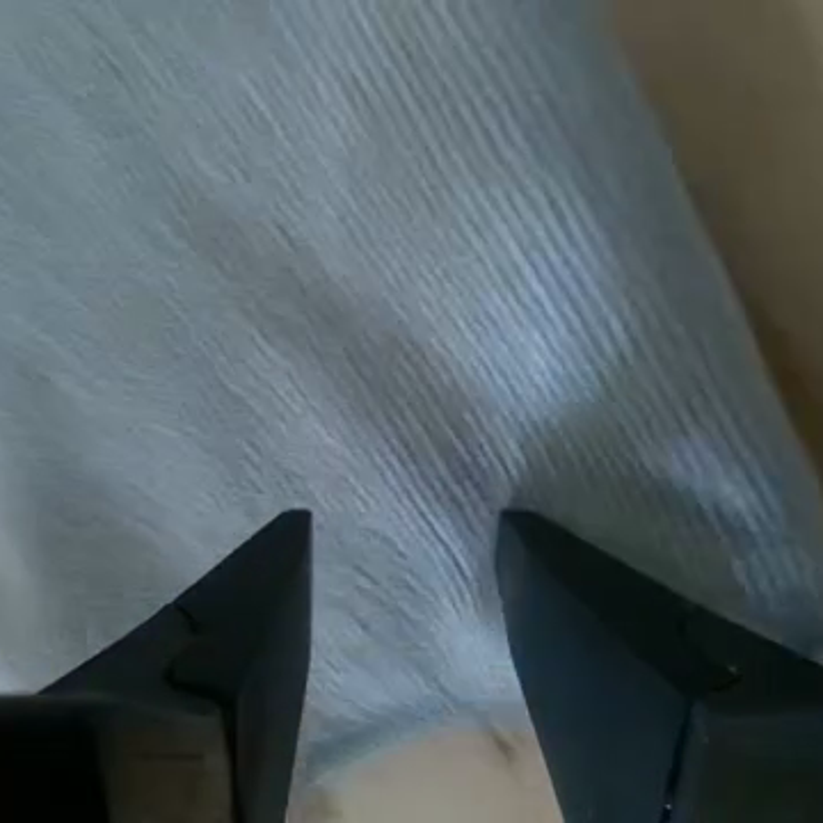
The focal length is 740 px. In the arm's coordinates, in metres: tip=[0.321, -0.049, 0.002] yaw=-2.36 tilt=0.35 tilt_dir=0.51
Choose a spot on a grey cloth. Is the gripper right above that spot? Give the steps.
Grey cloth: at (197, 264)
Where the gripper would land: (428, 528)
Error right in the image ≈ -0.039 m
Error up in the image ≈ 0.040 m
Image right, in the arm's axes = (cos(yaw), sin(yaw)) = (cos(-2.36), sin(-2.36)) = (-0.710, -0.704)
Image up, in the arm's axes = (-sin(yaw), cos(yaw)) = (0.704, -0.710)
Move = error right * image right + error up * image up = -0.039 * (-0.710, -0.704) + 0.040 * (0.704, -0.710) = (0.056, -0.001) m
New position = tip + move = (0.321, -0.049) + (0.056, -0.001) = (0.377, -0.050) m
Length of the move = sqrt(0.056^2 + (-0.001)^2) = 0.056 m
Lined up (within 0.02 m)? 0.056 >= 0.02, so no
